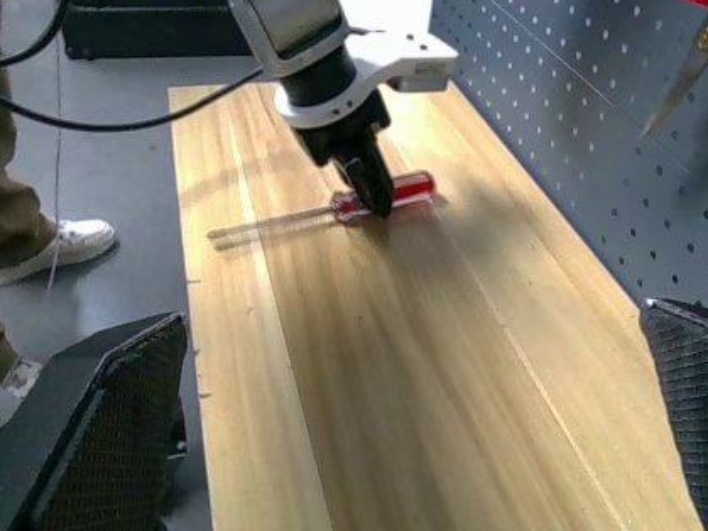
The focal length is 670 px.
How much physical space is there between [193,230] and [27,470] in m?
0.439

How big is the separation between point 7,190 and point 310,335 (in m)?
0.878

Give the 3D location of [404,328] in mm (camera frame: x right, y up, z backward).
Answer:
(32, -40, -421)

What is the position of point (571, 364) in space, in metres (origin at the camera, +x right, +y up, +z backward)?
(0.133, -0.060, -0.402)

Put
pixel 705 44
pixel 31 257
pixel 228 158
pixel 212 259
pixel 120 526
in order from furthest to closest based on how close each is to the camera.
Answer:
pixel 31 257 → pixel 228 158 → pixel 212 259 → pixel 705 44 → pixel 120 526

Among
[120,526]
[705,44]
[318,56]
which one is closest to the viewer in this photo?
[120,526]

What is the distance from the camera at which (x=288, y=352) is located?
40.1 centimetres

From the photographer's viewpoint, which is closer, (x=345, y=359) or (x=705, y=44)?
(x=705, y=44)

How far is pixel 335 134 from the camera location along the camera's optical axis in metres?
0.438

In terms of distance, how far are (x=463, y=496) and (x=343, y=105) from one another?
0.240 m

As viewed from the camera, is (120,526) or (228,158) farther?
(228,158)

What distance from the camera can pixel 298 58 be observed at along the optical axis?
390 millimetres

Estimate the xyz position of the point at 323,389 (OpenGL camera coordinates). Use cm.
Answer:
(-1.7, -7.1, -37.9)

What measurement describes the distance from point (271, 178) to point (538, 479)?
32.5 cm

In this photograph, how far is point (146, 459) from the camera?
83mm

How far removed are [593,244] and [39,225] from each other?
3.251ft

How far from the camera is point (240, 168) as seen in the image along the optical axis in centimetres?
56.1

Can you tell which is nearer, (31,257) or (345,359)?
(345,359)

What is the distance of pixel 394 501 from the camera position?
32.5 centimetres

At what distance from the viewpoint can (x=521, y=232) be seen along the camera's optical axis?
1.666 feet

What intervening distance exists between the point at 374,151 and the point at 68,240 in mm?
1012

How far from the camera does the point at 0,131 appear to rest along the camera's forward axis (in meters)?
1.034

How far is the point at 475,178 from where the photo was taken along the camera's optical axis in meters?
0.566
